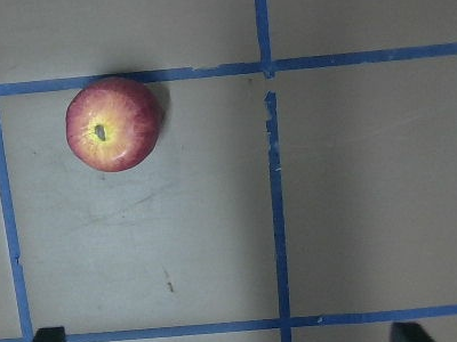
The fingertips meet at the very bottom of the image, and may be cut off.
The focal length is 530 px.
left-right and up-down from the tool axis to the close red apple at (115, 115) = left: 6.5cm; up: 5.4cm
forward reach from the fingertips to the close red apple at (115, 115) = 24.7cm
